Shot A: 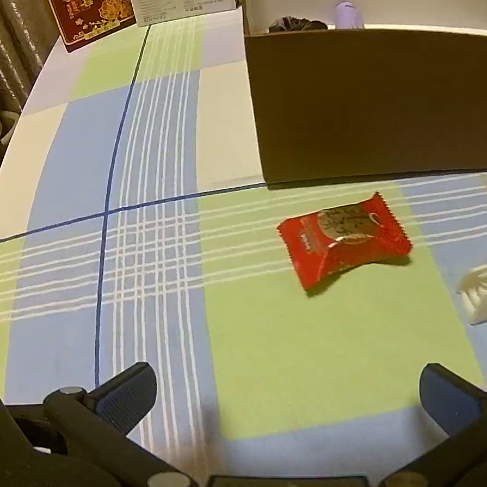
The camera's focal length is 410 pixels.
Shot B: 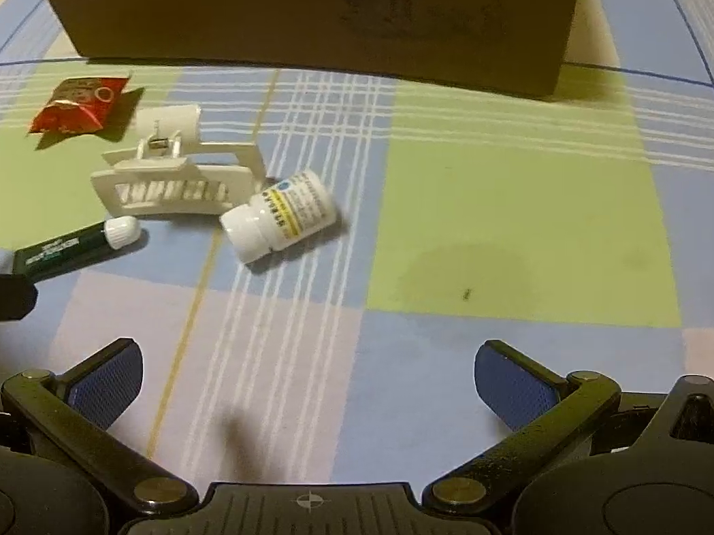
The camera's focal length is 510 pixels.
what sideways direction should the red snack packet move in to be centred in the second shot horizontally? right
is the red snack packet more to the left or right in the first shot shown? right
